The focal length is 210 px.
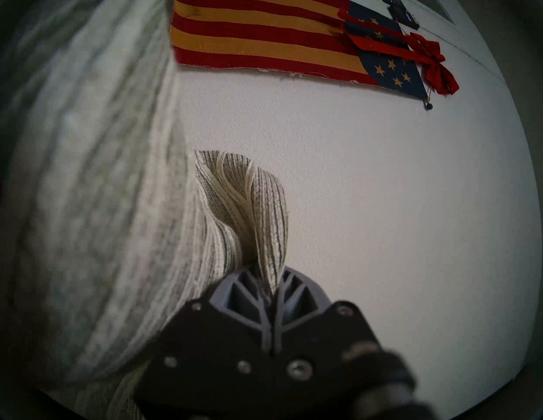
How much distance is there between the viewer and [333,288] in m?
0.412

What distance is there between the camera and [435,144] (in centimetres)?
55.9

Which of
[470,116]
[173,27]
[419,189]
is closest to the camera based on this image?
[173,27]

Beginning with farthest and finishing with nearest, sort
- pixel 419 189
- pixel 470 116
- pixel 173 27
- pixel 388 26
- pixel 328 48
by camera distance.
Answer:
pixel 470 116, pixel 388 26, pixel 419 189, pixel 328 48, pixel 173 27

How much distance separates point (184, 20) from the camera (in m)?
0.370

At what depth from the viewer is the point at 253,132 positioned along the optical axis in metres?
0.400

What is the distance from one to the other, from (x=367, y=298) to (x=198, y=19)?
2.298ft

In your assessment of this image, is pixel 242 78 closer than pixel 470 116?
Yes

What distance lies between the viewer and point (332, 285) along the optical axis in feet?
1.350

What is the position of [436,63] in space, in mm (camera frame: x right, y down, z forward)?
(570, -502, 587)

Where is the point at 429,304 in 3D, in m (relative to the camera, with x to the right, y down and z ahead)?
(0.407, 0.244, 0.485)

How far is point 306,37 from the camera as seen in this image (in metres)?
0.456

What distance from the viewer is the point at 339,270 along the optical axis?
0.420 metres

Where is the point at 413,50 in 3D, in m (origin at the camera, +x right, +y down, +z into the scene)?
(0.477, -0.531, 0.583)

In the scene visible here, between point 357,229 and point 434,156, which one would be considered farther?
point 434,156

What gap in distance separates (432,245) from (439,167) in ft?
0.756

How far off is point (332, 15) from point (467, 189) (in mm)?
668

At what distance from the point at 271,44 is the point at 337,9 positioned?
1.002ft

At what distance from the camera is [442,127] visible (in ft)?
1.911

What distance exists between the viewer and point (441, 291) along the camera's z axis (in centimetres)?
50.2

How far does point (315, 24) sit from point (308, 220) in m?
0.498

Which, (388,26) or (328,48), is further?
(388,26)

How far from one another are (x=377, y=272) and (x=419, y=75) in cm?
62.6
